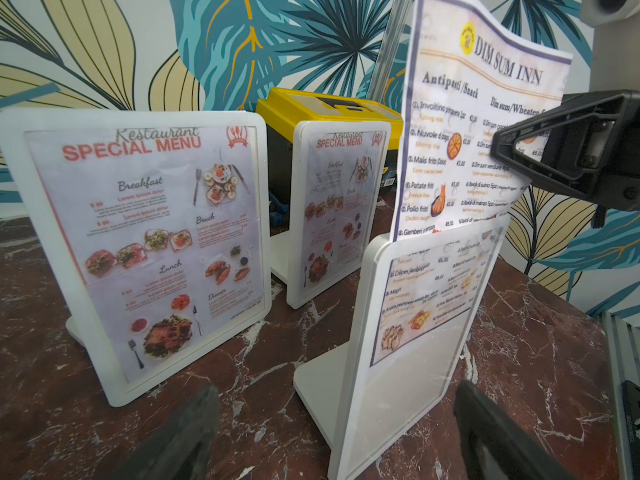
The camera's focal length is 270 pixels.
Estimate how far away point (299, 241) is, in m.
0.313
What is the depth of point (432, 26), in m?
0.118
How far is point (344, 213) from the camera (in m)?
0.368
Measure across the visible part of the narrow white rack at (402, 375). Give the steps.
Real size ≈ 18.8 cm
Edge pixels: (331, 451), (459, 227)
Apparent size = √((459 - 331)² + (451 - 227)²) = 258 px
